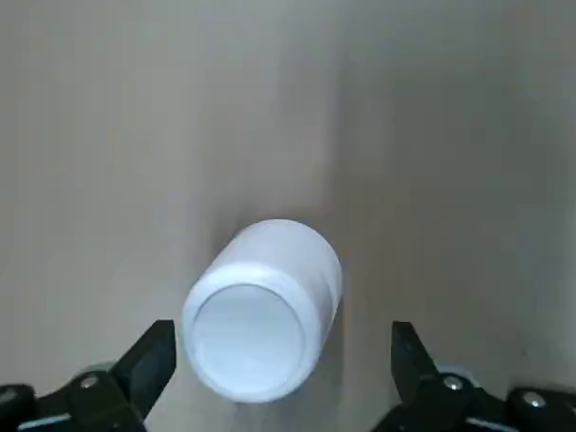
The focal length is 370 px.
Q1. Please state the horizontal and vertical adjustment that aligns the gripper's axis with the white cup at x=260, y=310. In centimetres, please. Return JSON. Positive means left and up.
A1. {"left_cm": 0.8, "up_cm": 1.6}

